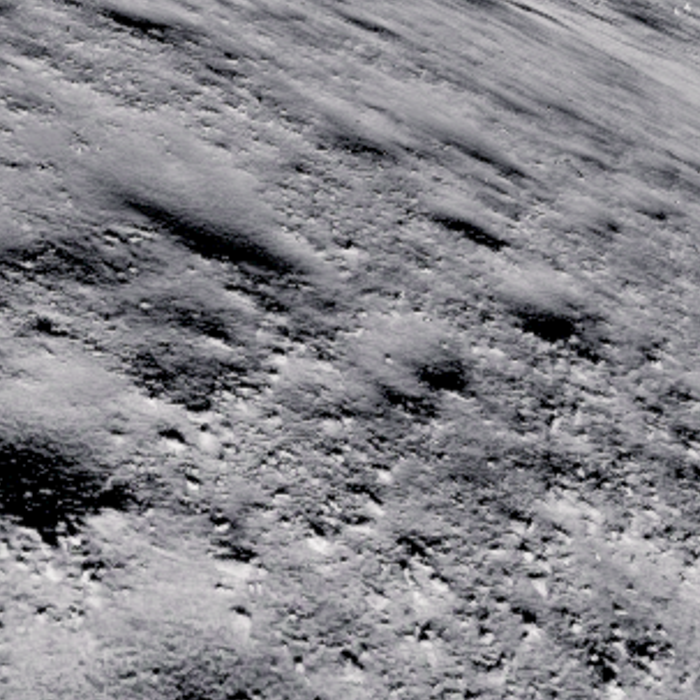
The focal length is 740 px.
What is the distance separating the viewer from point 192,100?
17.1 feet

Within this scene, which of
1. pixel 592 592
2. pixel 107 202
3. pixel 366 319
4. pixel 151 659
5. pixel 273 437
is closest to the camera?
pixel 151 659

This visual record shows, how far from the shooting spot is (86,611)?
86.9 inches

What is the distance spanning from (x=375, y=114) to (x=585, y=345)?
9.94 feet

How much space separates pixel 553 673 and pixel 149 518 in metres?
1.59

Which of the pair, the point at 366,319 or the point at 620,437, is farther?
the point at 620,437

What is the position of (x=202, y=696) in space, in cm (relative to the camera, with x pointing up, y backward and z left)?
(-100, -222, 45)

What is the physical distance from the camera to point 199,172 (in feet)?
14.7

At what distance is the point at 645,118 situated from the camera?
13.0 meters

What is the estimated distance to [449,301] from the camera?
15.5 ft

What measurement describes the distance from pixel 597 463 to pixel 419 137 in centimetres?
381

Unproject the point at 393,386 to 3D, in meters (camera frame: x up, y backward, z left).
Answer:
(-0.17, -3.78, -0.19)

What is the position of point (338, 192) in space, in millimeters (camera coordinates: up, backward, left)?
(1123, -5178, 107)

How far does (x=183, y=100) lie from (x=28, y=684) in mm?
4195

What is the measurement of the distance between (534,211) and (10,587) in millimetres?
5655

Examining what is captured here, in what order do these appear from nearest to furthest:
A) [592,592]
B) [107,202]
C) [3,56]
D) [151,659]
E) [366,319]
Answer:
[151,659] → [592,592] → [107,202] → [366,319] → [3,56]

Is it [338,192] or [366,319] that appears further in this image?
[338,192]

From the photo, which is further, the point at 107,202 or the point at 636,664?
the point at 107,202

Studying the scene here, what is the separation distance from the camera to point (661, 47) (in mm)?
22072

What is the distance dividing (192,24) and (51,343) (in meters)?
4.69

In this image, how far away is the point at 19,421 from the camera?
8.32 feet

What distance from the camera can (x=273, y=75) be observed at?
6.41m

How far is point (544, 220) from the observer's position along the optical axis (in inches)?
263
